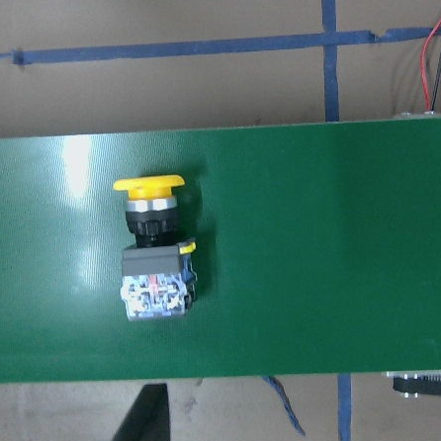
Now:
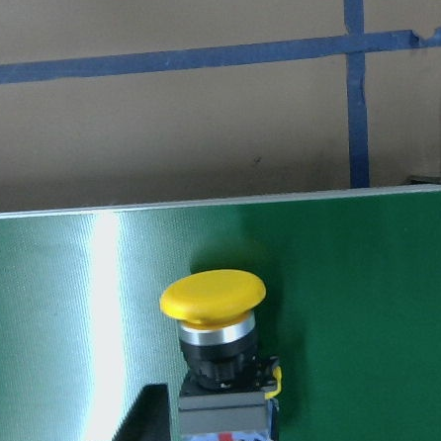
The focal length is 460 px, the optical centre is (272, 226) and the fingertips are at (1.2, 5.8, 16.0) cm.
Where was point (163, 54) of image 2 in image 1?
[193, 43]
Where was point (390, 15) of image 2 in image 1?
[354, 19]
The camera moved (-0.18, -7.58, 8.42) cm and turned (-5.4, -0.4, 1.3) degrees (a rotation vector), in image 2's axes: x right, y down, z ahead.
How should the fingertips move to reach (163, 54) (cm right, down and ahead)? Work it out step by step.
In image 1: (193, 43)
Lens distortion: small
Without the rotation = (193, 43) rotated by (5.4, 0.4, -1.3) degrees = (188, -7)
Parallax in y = -7 - 54 = -61 px
Pixels from centre = -7 - 226 = -233 px
Depth = (focal length * move down - pixels from centre * move ahead) / parallax = (460 * (-7.58) - (-233) * 8.42) / (-61) = (-3486.8 - (-1961.86)) / (-61) = -1524.94 / (-61) = 25.0 cm
Right of the camera = (x - centre x) * depth / focal length = (163 - 272) * 25.0 / 460 = -5.9 cm
Down from the camera = (y - centre y) * depth / focal length = (54 - 226) * 25.0 / 460 = -9.3 cm
From the fingertips = (right, down, depth) - fingertips = (-5.9, -9.3, 25.0) - (1.2, 5.8, 16.0) = (-7.1, -15.1, 9.0) cm
Is that point where the fingertips would close? no
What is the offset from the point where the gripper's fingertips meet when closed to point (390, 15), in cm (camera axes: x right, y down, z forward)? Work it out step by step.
In image 1: (354, 19)
Lens distortion: small
Without the rotation = (354, 19) rotated by (5.4, 0.4, -1.3) degrees = (356, -38)
Parallax in y = -38 - 15 = -53 px
Pixels from centre = -38 - 226 = -264 px
Depth = (focal length * move down - pixels from centre * move ahead) / parallax = (460 * (-7.58) - (-264) * 8.42) / (-53) = (-3486.8 - (-2222.88)) / (-53) = -1263.92 / (-53) = 23.8 cm
Right of the camera = (x - centre x) * depth / focal length = (390 - 272) * 23.8 / 460 = 6.1 cm
Down from the camera = (y - centre y) * depth / focal length = (15 - 226) * 23.8 / 460 = -10.9 cm
From the fingertips = (right, down, depth) - fingertips = (6.1, -10.9, 23.8) - (1.2, 5.8, 16.0) = (4.9, -16.7, 7.8) cm
Is that point where the fingertips would close? no
